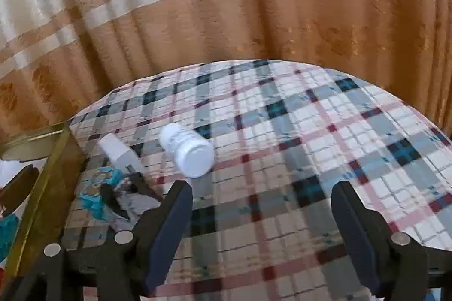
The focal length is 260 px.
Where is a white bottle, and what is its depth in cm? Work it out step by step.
Pixel: (194, 152)
Opposite edges: (174, 158), (202, 137)
Span in the image = √((202 − 174)² + (158 − 137)²) = 35 px
True span ≈ 2.9 cm
Distance from the camera = focal length × true span ÷ span in the image = 260 × 2.9 ÷ 35 = 21.5 cm
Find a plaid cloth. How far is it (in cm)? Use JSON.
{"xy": [263, 293], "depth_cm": 13.1}
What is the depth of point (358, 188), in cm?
17.4
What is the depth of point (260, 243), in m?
0.161
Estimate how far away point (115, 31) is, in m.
0.402
